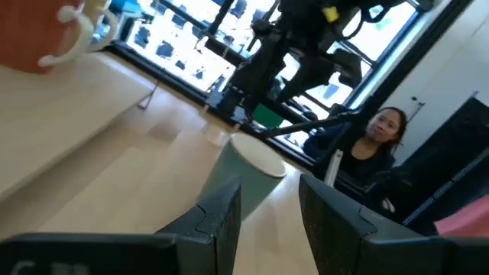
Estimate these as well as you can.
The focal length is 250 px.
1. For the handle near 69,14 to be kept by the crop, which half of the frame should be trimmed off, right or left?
Right
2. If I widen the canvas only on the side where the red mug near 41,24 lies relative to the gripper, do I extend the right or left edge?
Left
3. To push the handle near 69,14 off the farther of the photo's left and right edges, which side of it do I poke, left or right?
Left
